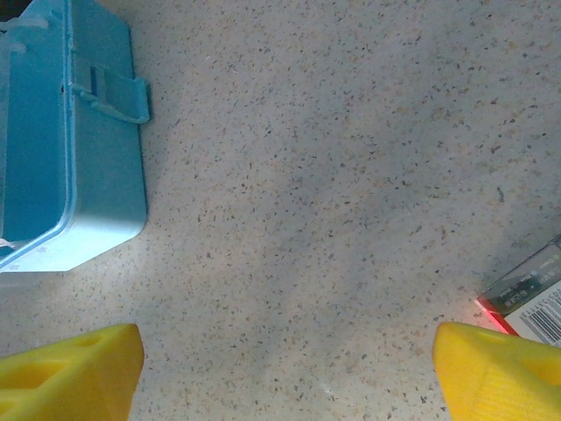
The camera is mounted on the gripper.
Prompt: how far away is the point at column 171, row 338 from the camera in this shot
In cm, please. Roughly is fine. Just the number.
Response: 26

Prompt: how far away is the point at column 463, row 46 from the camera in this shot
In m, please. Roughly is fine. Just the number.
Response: 0.19

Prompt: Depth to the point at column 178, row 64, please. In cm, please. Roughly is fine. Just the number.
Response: 32

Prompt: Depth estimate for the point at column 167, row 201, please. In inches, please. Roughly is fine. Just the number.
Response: 12

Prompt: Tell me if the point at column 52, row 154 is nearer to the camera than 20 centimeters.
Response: nope

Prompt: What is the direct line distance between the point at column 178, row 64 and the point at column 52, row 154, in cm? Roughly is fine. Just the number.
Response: 19

